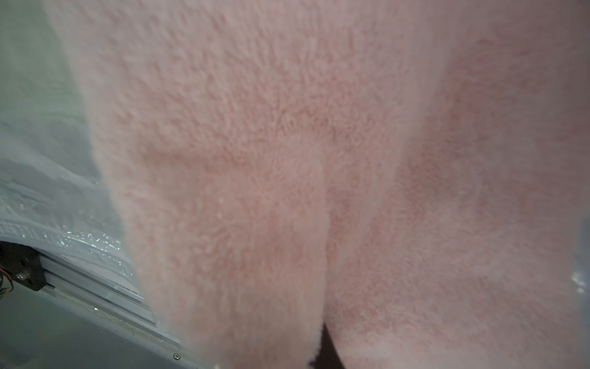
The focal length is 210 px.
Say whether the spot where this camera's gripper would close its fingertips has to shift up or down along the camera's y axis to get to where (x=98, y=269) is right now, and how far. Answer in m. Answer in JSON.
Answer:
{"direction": "down", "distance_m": 0.039}

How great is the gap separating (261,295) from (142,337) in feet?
1.035

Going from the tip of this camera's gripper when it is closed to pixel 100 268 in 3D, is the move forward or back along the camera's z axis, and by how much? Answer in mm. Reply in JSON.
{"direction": "forward", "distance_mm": 134}

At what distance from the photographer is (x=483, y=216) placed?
96 millimetres

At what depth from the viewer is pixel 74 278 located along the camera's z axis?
0.252 m

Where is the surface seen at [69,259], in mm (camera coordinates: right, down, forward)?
(-251, 81, 237)

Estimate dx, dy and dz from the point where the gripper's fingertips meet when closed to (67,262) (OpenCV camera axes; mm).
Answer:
(-258, 34, 145)

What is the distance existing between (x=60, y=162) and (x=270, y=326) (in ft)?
0.723

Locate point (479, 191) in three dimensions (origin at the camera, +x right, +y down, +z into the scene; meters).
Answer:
(0.088, 0.003, 0.095)

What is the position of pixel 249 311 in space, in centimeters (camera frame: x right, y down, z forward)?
(-1.3, 3.9, 6.8)

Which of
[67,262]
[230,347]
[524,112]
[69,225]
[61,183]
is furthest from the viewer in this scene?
[67,262]

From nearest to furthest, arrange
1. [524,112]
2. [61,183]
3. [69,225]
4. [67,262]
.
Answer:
[524,112], [61,183], [69,225], [67,262]

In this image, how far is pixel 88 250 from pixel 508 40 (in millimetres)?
350

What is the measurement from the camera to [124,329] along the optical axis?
10.87 inches

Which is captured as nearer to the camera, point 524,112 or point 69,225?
point 524,112

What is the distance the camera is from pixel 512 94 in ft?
0.276

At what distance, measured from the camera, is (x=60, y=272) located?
0.253 m

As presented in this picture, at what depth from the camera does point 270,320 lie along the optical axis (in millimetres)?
70

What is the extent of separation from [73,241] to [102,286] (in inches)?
2.51

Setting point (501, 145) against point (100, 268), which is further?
point (100, 268)

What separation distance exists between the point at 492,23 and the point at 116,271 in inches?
13.11

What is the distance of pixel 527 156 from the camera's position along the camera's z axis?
0.088 m

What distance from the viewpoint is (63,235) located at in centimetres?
21.8

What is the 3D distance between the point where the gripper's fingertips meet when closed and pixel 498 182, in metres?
0.107

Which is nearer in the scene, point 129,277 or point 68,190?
point 68,190

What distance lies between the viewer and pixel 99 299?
0.260 m

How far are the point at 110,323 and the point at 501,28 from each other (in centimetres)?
44.0
